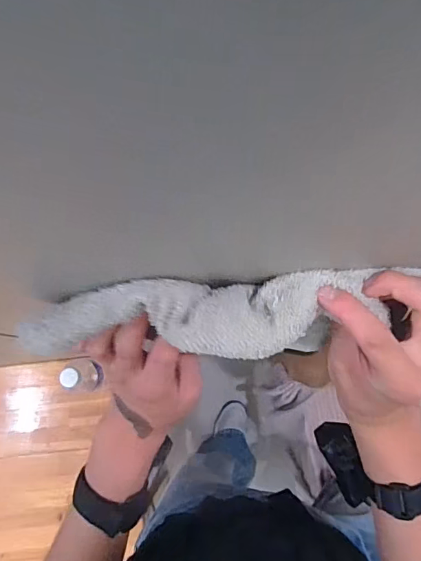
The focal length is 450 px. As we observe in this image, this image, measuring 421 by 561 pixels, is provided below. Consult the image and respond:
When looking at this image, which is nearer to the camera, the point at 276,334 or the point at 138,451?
the point at 276,334

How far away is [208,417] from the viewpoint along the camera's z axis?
1.55m

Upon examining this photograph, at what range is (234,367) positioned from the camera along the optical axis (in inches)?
63.55

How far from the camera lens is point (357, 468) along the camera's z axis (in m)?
0.37

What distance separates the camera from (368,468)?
1.155 ft

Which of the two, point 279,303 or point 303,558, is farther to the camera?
point 303,558

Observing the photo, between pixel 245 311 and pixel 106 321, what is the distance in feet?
0.25

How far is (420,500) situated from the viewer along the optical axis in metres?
0.33

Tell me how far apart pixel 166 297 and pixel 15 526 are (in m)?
0.98

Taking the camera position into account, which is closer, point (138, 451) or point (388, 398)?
point (388, 398)

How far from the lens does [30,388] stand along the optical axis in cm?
102.4

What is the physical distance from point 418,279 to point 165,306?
14.8cm

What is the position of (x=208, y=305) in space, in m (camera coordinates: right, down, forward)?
(-0.001, 0.014, 0.249)

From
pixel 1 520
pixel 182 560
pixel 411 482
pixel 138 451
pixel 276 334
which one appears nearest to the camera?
pixel 276 334

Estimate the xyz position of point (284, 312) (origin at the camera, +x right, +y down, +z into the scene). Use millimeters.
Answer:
(43, 19, 263)

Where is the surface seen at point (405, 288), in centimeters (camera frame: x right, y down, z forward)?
(11.4, 0.4, 26.5)

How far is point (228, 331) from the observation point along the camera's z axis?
247mm

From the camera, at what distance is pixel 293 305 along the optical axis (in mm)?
264

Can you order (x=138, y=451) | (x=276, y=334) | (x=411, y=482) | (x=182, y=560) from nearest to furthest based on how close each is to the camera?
(x=276, y=334) → (x=411, y=482) → (x=138, y=451) → (x=182, y=560)

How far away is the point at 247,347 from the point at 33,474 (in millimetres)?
941

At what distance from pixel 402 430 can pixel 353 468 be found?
0.07m

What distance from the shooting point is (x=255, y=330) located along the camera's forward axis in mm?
252

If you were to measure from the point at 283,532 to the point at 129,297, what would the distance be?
1.286 ft
